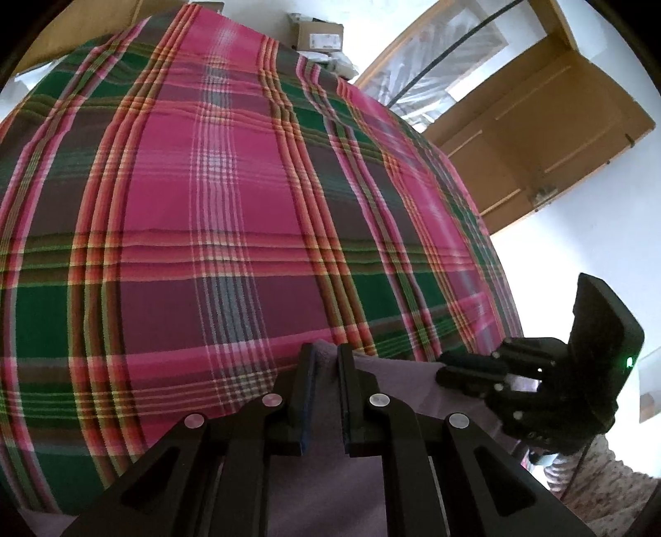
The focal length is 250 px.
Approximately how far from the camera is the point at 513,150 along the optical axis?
1.038 meters

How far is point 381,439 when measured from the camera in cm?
6.9

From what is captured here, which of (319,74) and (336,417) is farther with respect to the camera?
(319,74)

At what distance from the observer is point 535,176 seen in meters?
0.939

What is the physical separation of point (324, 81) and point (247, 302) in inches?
14.61

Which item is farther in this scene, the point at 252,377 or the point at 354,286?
the point at 354,286

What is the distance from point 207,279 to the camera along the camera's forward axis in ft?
0.378

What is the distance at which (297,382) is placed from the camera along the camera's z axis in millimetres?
94

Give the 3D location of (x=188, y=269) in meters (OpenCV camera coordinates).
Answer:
(-0.069, -0.007, 0.111)

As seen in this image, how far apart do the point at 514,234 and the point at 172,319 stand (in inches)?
66.16

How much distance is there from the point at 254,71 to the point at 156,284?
290 millimetres

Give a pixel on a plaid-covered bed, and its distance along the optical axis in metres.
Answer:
[206, 206], 0.129 metres

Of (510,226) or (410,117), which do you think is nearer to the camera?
(510,226)

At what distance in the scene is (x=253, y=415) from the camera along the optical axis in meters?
0.072

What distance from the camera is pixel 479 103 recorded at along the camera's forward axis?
1.205 m

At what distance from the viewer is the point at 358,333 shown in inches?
6.12

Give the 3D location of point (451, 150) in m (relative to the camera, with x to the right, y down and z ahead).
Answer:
(0.842, -0.914, 1.432)

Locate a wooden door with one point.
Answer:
(537, 136)

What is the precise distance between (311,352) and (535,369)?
0.192 m

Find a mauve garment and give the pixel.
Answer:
(396,379)
